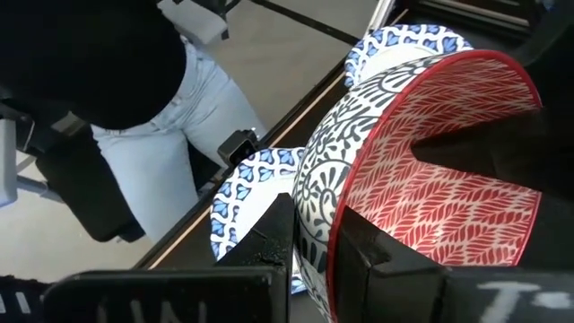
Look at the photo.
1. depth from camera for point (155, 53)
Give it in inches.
25.3 inches.
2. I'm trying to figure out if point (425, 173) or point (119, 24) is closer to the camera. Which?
Point (425, 173).
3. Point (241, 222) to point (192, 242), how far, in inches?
3.1 inches.
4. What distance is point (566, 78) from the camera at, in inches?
4.8 inches.
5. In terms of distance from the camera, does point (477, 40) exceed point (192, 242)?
Yes.
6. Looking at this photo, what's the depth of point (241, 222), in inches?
15.4 inches.
